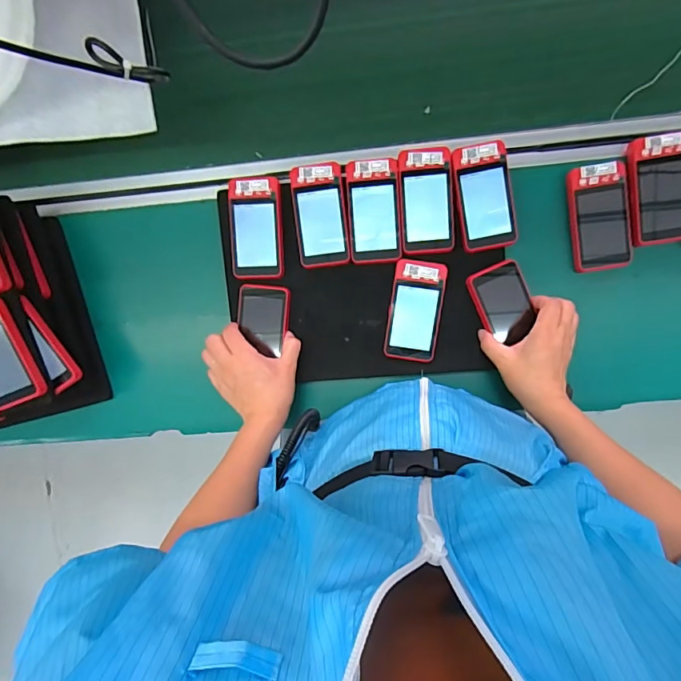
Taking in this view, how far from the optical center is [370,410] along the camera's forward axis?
0.446m

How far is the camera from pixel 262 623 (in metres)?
0.230

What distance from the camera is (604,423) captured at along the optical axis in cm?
189.9

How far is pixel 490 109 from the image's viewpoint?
56.8cm

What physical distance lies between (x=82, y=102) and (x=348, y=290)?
1.111ft

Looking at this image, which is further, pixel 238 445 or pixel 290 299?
pixel 290 299

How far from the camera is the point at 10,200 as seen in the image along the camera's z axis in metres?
0.599

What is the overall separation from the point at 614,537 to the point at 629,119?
1.671 ft

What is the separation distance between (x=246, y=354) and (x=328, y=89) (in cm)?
33.1

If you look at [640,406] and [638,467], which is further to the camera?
[640,406]

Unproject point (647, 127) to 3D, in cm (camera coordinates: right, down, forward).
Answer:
(35.4, -24.4, 53.9)

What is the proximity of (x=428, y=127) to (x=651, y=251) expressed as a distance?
307 millimetres

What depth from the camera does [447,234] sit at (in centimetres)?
56.3

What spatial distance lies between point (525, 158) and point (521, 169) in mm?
14

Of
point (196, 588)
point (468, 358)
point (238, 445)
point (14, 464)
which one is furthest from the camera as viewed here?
point (14, 464)

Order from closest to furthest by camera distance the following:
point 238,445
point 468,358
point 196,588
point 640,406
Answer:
point 196,588, point 238,445, point 468,358, point 640,406

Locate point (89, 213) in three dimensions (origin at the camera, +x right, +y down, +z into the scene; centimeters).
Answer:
(-33.6, -16.9, 64.9)

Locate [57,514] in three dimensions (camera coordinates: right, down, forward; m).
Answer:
(-0.924, 0.573, 1.528)

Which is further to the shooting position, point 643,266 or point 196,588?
point 643,266

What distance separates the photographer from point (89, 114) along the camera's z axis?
506 millimetres

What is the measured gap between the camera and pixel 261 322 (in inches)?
23.55

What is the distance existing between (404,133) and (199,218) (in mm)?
290

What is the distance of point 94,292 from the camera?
0.653 metres
